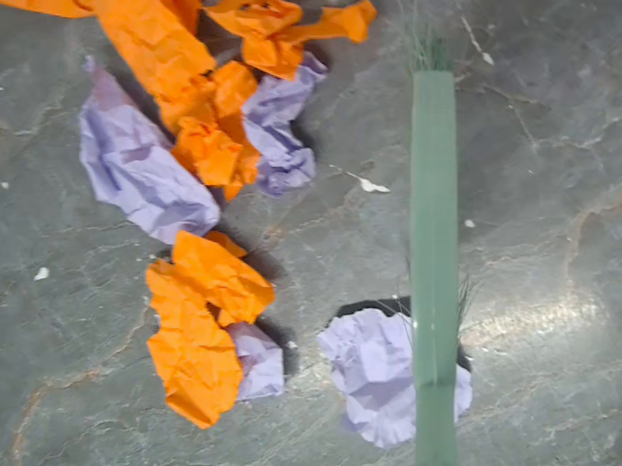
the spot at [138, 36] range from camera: 28.1 cm.
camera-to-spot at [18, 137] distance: 33.5 cm.
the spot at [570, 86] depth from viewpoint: 20.4 cm.
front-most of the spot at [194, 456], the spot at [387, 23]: The spot at [387, 23].
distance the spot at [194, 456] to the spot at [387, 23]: 28.0 cm.
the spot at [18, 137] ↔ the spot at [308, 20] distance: 19.2 cm.
